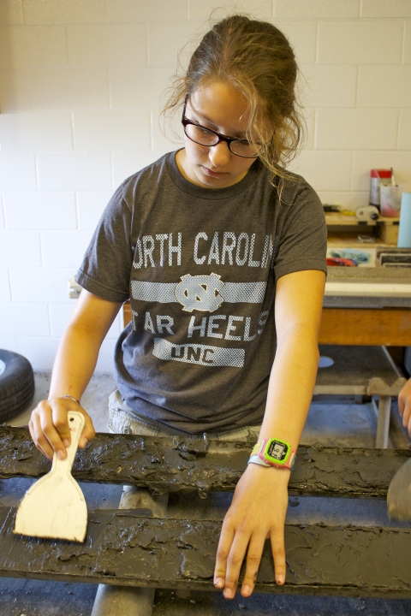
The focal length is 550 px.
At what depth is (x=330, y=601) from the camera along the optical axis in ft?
3.12

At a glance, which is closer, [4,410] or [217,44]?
[217,44]

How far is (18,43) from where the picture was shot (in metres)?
2.65

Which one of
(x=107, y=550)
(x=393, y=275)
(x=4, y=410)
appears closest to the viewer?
(x=107, y=550)

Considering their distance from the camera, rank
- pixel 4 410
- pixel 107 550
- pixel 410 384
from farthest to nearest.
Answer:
pixel 4 410 → pixel 410 384 → pixel 107 550

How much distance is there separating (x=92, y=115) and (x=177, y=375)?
6.14 ft

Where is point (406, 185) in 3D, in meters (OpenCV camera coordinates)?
(1.00, -0.61, 2.75)

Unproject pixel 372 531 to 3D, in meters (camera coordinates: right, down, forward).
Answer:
(0.29, 0.39, 0.97)

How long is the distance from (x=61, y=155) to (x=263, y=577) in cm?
241

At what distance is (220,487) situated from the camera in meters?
1.08

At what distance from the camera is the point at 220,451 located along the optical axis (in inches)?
46.2

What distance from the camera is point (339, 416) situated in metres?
2.72

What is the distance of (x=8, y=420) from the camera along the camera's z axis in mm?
2652

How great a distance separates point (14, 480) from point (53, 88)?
6.77 feet

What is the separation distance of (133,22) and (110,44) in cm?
15

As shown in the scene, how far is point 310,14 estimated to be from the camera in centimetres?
254

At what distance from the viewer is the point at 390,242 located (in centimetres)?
255

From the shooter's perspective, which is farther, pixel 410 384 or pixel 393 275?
pixel 393 275

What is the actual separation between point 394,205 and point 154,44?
4.46 feet

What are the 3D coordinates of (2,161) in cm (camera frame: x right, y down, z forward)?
(-103, -75, 281)

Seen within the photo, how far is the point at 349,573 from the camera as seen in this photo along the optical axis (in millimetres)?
881

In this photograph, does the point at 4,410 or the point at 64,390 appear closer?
the point at 64,390

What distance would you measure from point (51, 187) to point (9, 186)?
22 cm
